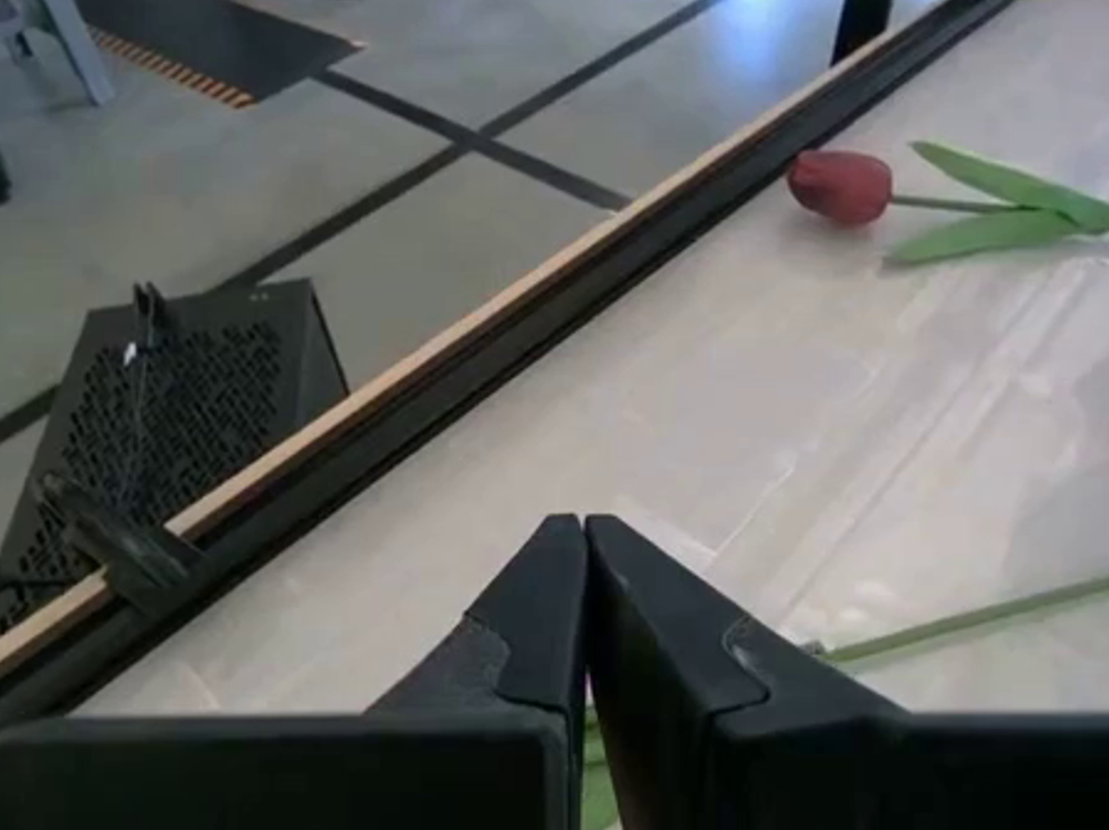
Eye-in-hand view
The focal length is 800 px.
Does the width of the dark red tulip exceed 33 mm?
=> yes
